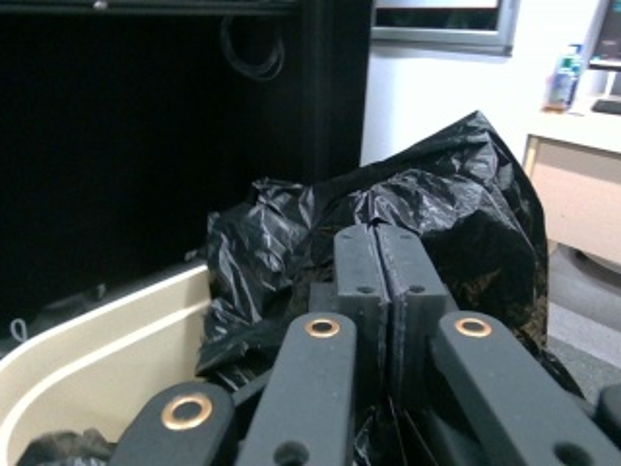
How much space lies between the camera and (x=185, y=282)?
23.5cm

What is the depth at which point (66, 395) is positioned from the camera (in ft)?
0.669

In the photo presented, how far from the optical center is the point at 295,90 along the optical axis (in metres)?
1.668

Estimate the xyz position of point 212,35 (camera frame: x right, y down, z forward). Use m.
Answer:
(-0.319, -0.645, 1.396)

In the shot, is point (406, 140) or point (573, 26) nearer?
point (573, 26)

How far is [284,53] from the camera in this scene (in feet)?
5.193

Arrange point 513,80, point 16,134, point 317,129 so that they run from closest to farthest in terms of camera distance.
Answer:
1. point 16,134
2. point 513,80
3. point 317,129

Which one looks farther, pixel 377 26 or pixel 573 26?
pixel 377 26

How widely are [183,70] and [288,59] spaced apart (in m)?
0.418

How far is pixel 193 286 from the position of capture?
239mm

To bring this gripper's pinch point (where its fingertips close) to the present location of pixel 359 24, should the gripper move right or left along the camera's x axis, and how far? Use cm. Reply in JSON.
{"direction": "right", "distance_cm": 15.4}

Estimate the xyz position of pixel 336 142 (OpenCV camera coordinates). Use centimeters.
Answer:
(10.3, -34.8, 162.2)

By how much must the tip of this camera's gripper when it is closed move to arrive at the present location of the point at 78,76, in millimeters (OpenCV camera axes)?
(-642, -430, 1064)

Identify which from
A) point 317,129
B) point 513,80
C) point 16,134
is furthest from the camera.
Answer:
point 317,129

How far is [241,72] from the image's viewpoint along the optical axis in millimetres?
1515

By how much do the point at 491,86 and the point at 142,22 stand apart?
3.657ft

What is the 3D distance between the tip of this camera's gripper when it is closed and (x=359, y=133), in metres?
1.512

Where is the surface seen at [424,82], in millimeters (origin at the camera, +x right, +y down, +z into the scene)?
(435, -575, 1584)

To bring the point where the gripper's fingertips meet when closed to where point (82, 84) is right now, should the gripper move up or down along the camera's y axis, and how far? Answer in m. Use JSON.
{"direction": "up", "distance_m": 0.414}

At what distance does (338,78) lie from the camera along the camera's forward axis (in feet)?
4.973

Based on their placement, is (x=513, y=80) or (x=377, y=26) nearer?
(x=513, y=80)

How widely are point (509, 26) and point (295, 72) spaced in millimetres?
769

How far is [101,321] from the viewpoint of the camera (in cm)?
21.0

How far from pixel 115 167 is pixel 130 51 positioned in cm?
34.8

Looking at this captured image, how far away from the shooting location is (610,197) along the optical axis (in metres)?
1.247

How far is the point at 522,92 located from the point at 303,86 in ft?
2.537

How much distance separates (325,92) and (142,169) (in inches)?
26.98
